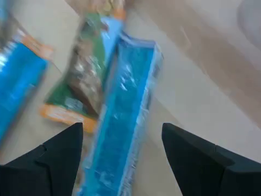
Question: how far up or down should you move the gripper, in its own frame, to line up on the brown-orange bar at (x=86, y=81) in cm? Positive means up.
Answer: 2.3

Question: Would you need to slide right to line up with the brown-orange bar at (x=86, y=81)?
Answer: No

Question: Tell me the gap between the fingertips and the blue bar at (x=121, y=125). In cm, please.
Answer: 1.5

Question: How much approach distance remains between the fingertips and the brown-orange bar at (x=86, y=81) in cm?
Answer: 2.7

